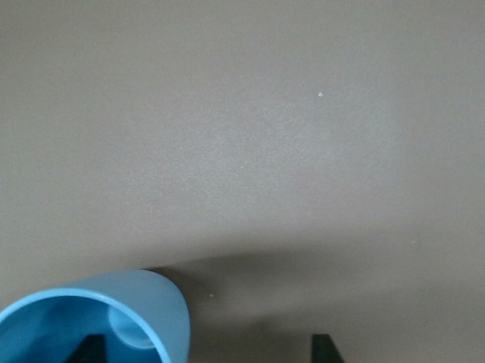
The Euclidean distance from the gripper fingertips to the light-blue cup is 4.0 cm.
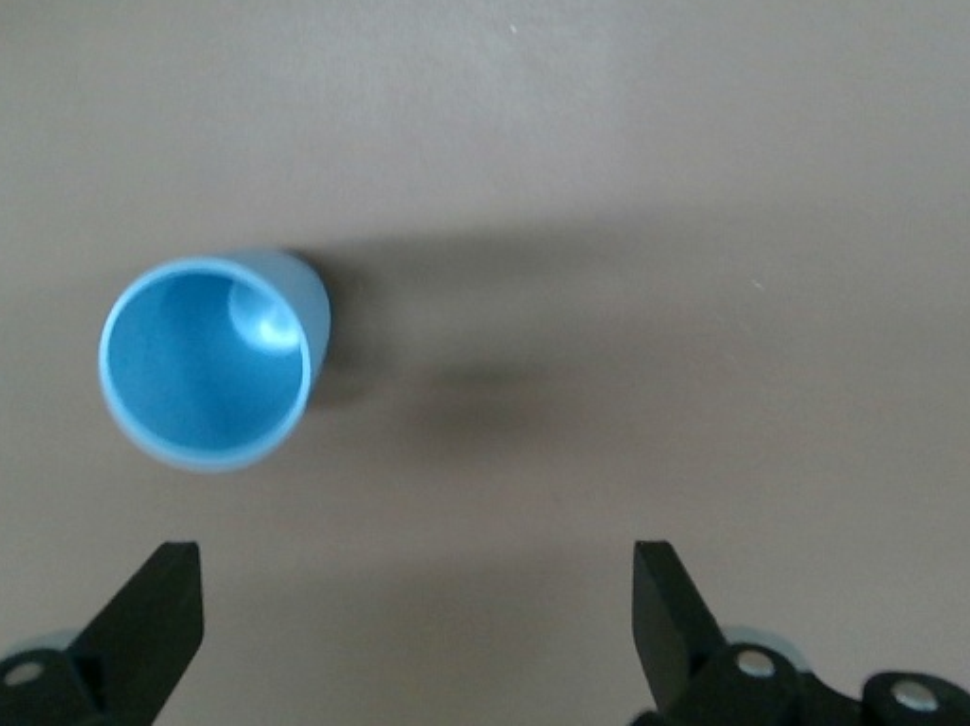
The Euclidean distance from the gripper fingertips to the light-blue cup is 22.8 cm.
